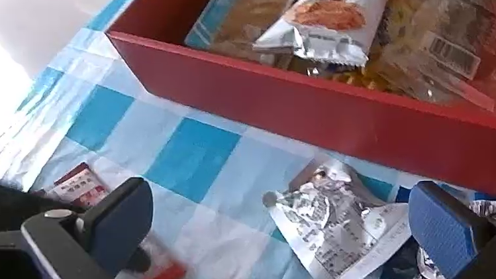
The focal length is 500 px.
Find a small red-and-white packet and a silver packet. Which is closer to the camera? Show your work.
Small red-and-white packet: pixel (83, 186), depth ~ 33.5 cm
Silver packet: pixel (338, 224), depth ~ 25.4 cm
Depths: 25.4 < 33.5
Closer to the camera: silver packet
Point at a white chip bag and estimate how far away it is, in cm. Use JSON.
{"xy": [335, 6], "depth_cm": 30.4}
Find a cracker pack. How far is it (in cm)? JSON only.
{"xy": [255, 2], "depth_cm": 36.7}
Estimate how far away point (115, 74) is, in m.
0.423
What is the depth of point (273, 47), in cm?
30.2
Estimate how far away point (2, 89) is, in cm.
102.5
